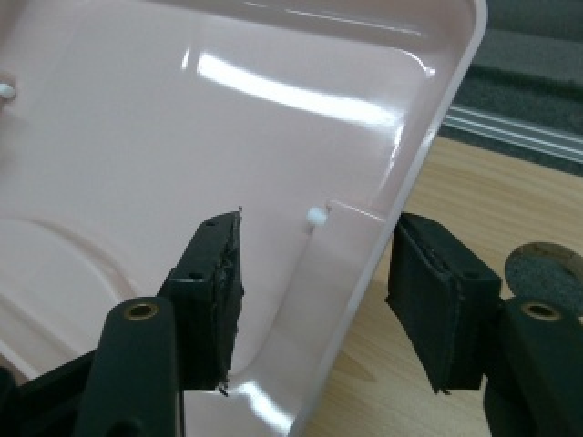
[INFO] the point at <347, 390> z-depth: 21.3 centimeters.
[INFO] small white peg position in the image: <316, 215>
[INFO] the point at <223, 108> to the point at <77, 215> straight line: 8.0 centimeters.
